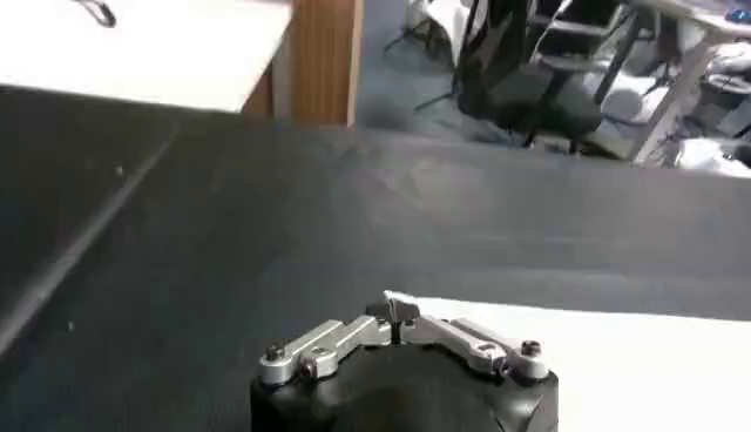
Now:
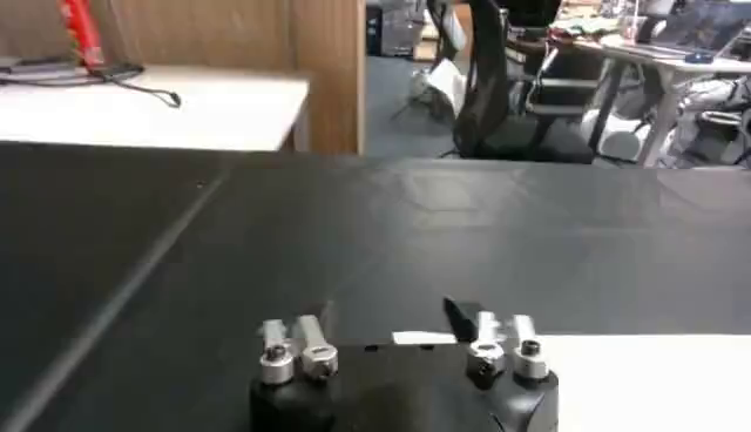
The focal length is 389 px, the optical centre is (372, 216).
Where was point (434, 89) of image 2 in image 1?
[432, 21]
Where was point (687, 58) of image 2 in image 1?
[728, 15]
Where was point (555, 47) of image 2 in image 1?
out of view
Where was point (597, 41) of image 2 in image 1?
out of view
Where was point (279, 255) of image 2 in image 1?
[232, 310]
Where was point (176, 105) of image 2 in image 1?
[108, 22]
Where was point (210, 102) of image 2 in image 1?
[161, 22]
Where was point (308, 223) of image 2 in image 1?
[279, 246]
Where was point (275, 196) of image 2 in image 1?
[234, 191]
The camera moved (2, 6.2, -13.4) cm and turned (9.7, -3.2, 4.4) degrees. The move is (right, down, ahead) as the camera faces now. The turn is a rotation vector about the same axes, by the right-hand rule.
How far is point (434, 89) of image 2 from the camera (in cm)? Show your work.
Match in image 1: (432, 21)
Lens distortion: small
Without the rotation = (432, 21) rotated by (-9.7, 3.2, -4.4) degrees = (438, 92)
Disparity in x = 438 - 434 = 4 px, too small to triangulate
Estimated depth ≈ 356.5 cm
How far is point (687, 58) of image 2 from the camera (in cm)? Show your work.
Match in image 1: (728, 15)
Lens distortion: small
Without the rotation = (728, 15) rotated by (-9.7, 3.2, -4.4) degrees = (726, 59)
Disparity in x = 726 - 687 = 39 px
Pixels from centre = 726 - 372 = 354 px
Depth = (focal length · move right - pixels from centre · move ahead) / disparity = (389 · 2 - 354 · (-13.4)) / 39 = (778 - (-4743.6)) / 39 = 5521.6 / 39 = 141.6 cm
